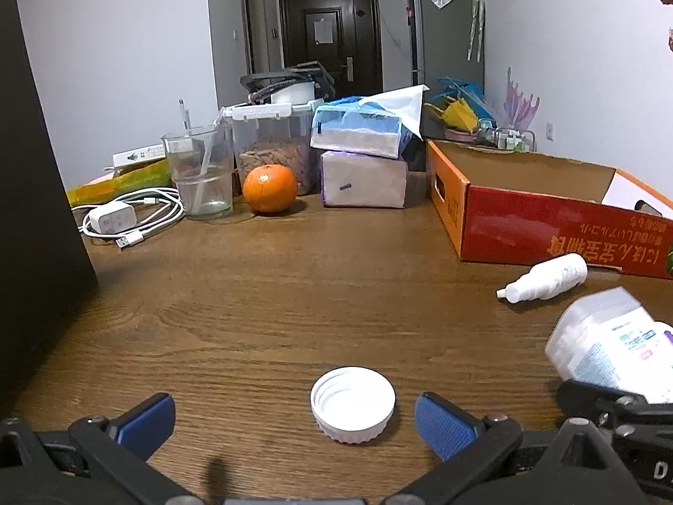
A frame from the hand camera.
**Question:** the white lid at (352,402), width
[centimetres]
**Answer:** 4.1 cm

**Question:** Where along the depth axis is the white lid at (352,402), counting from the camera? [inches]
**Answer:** 7.1 in

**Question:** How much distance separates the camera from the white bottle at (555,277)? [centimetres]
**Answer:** 24.5 cm

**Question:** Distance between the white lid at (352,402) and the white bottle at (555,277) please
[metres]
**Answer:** 0.198 m

